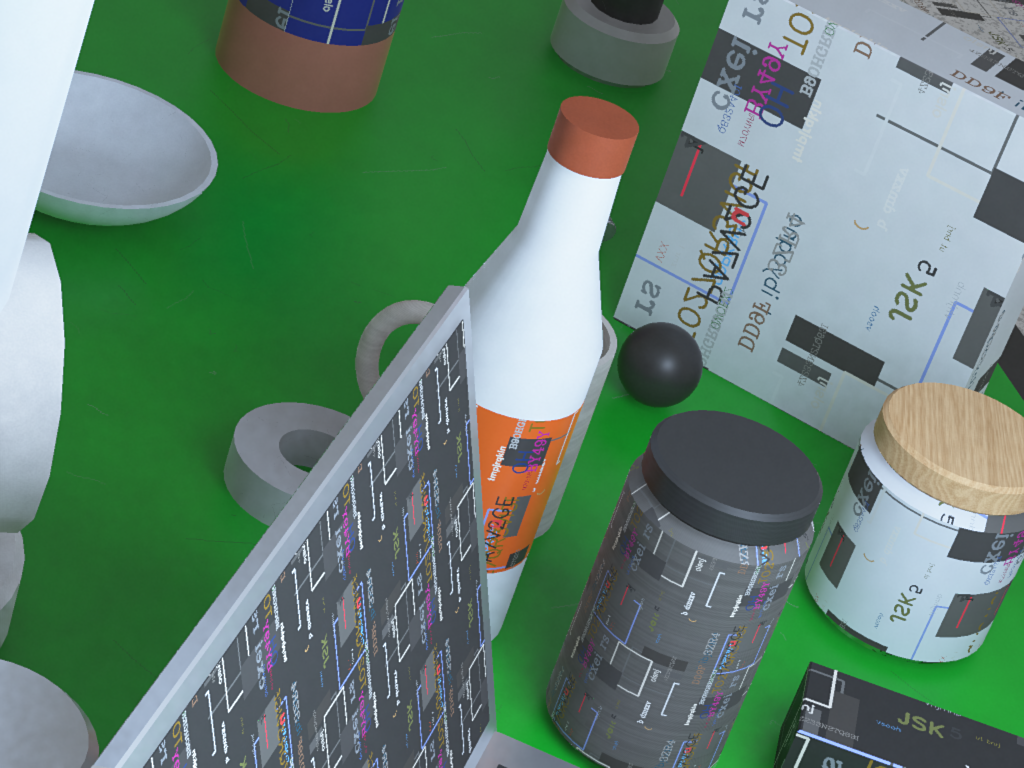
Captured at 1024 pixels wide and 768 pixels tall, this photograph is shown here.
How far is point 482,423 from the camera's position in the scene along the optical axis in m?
1.089

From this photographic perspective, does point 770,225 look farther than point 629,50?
No

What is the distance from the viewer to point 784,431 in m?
1.360

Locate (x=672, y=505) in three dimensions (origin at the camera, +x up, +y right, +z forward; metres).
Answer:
(-0.044, 0.059, 1.052)

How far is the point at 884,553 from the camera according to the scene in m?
1.204

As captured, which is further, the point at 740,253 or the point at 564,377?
the point at 740,253

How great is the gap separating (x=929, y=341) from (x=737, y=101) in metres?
0.141

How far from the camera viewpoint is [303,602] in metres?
0.879

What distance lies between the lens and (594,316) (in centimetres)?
108.4

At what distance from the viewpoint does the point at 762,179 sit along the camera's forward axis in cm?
133.4

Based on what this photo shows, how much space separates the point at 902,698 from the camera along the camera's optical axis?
3.755ft

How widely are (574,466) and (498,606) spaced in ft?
0.492

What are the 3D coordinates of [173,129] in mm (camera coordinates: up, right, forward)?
(123, -163, 1387)

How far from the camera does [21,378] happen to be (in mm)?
983

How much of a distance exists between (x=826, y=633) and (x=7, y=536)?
0.365 m

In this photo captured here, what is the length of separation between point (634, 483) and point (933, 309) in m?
0.295

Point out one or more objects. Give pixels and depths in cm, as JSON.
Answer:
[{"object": "jar", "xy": [684, 593], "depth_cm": 105.9}, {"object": "bowl", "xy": [123, 156], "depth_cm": 138.4}]

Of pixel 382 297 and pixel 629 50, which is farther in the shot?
pixel 629 50
